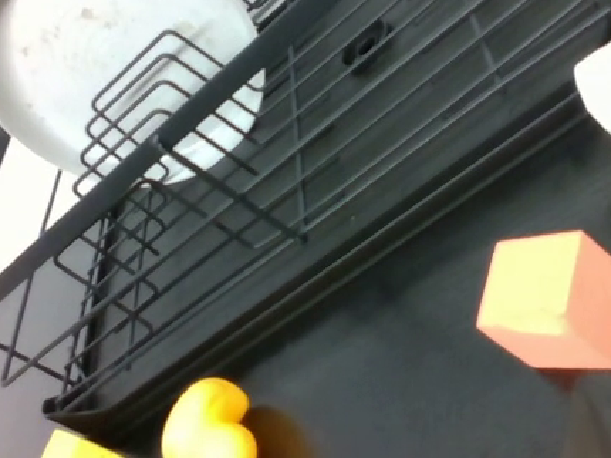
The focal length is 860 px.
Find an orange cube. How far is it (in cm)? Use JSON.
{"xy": [550, 297], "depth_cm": 31.4}
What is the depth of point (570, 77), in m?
0.39
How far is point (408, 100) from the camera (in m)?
0.50
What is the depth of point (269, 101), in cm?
63.3
